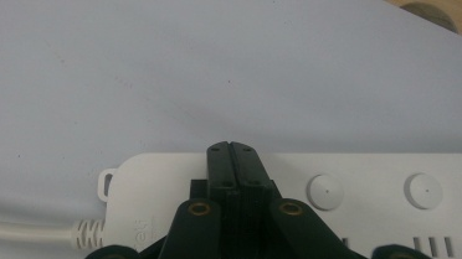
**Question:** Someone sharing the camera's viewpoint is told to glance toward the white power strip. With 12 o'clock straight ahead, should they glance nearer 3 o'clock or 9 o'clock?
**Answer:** 3 o'clock

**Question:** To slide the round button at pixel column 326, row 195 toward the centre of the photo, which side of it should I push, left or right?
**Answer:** right

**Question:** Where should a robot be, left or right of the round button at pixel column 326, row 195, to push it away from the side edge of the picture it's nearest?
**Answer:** right

